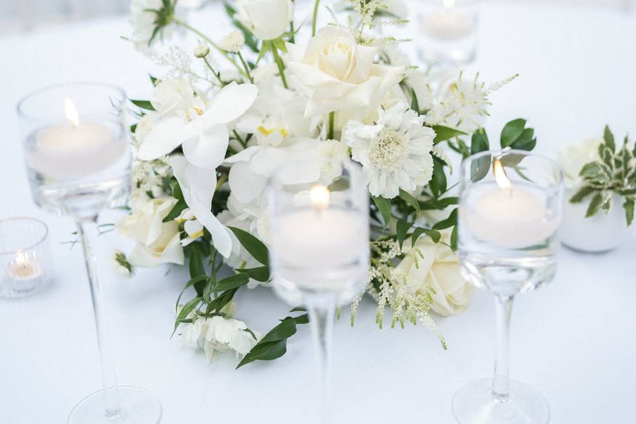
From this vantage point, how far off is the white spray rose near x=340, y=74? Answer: 862 millimeters
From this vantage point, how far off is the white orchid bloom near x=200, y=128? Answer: 879 millimeters
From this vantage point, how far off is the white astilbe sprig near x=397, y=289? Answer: 889 millimeters
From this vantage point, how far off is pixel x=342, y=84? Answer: 853 millimeters
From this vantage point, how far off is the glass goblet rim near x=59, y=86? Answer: 812 millimeters
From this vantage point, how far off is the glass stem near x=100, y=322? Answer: 837 millimeters
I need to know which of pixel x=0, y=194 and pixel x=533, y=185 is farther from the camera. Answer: Pixel x=0, y=194
